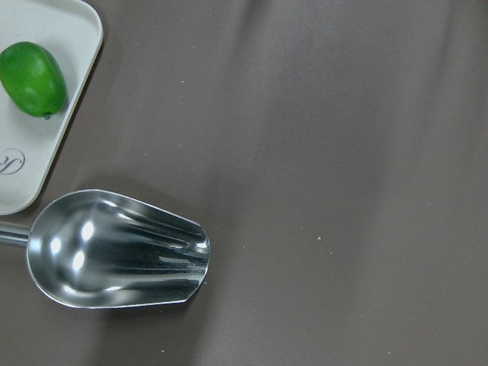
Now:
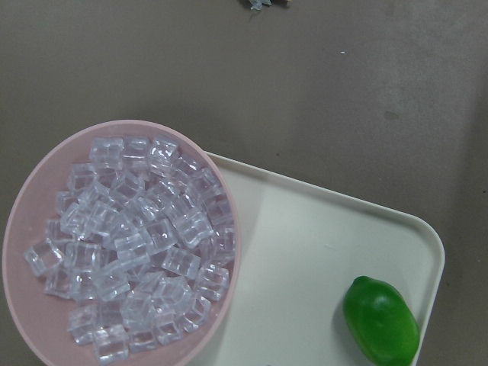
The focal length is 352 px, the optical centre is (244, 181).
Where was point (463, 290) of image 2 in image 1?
[123, 66]
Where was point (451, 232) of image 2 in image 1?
[119, 21]
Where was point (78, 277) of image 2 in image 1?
out of view
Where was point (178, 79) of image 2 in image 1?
out of view
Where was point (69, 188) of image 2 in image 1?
out of view
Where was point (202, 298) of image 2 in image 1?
out of view
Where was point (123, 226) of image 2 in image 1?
out of view
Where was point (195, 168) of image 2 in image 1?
out of view
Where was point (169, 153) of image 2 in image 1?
out of view
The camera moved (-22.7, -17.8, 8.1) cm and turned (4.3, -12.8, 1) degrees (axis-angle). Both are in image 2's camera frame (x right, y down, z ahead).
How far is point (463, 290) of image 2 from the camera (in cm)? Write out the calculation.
Same point in image 1: (123, 66)
Lens distortion: small
With the camera's turn undone = (123, 66) rotated by (-4.3, 12.8, -1) degrees = (206, 101)
Disparity in x = 206 - 463 = -257 px
Pixels from centre = 206 - 244 = -38 px
Depth = (focal length * move right - pixels from centre * move ahead) / disparity = (352 * (-22.7) - (-38) * 8.1) / (-257) = (-7990.4 - (-307.8)) / (-257) = -7682.6 / (-257) = 29.9 cm
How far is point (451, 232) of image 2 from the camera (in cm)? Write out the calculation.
Same point in image 1: (119, 21)
Lens distortion: small
With the camera's turn undone = (119, 21) rotated by (-4.3, 12.8, -1) degrees = (202, 60)
Disparity in x = 202 - 451 = -249 px
Pixels from centre = 202 - 244 = -42 px
Depth = (focal length * move right - pixels from centre * move ahead) / disparity = (352 * (-22.7) - (-42) * 8.1) / (-249) = (-7990.4 - (-340.2)) / (-249) = -7650.2 / (-249) = 30.7 cm
